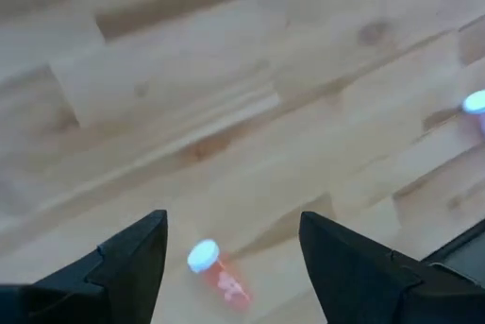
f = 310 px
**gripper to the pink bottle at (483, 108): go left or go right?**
right

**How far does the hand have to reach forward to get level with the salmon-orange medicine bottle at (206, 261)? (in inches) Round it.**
5 inches

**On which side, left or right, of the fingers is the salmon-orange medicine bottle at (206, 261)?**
left

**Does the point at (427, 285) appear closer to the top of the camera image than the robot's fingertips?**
no

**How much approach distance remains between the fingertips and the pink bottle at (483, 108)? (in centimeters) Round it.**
21 centimeters

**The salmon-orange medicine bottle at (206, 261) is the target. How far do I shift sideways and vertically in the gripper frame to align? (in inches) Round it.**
left 1 inch, down 4 inches

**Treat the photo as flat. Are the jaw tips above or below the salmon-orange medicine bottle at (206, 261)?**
above

